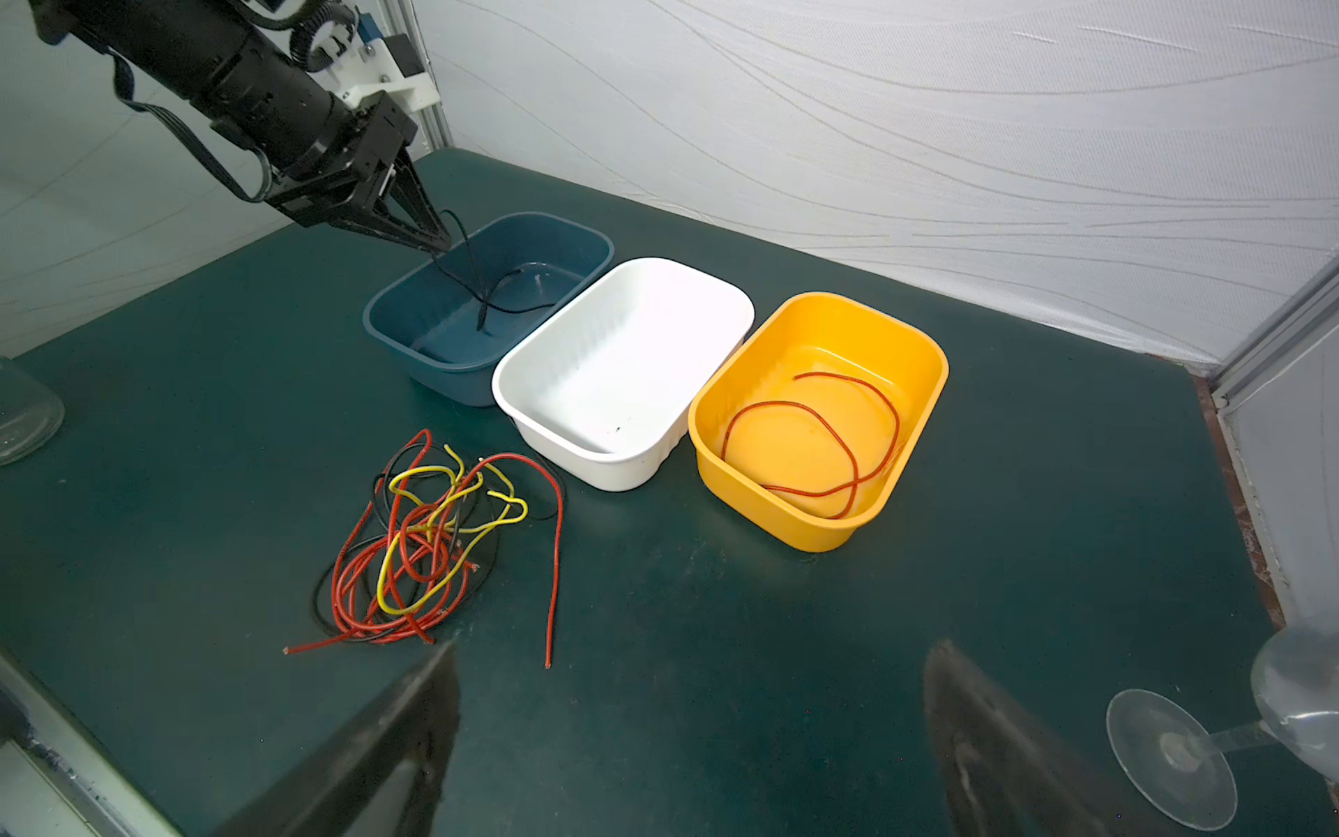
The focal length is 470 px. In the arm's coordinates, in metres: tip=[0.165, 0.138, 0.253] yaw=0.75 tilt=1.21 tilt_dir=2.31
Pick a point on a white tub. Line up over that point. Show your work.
White tub: pixel (597, 385)
Spot straight below the gripper: (675, 799)
Gap right in the picture ≈ -0.085 m
Gap up in the picture ≈ 0.313 m
Picture right, in the arm's axes = (cos(yaw), sin(yaw)) = (cos(0.75), sin(0.75)) = (0.732, 0.682)
Picture up, in the arm's axes = (-sin(yaw), cos(yaw)) = (-0.682, 0.732)
Move = gap right × picture right + gap up × picture up = -0.085 × (0.732, 0.682) + 0.313 × (-0.682, 0.732) = (-0.276, 0.171) m
Goal = tip + move = (0.165, 0.138) + (-0.276, 0.171) = (-0.111, 0.309) m
Length of the move = √((-0.276)² + 0.171²) = 0.325 m
Already lined up (within 0.02 m)? 0.325 ≥ 0.02, so no
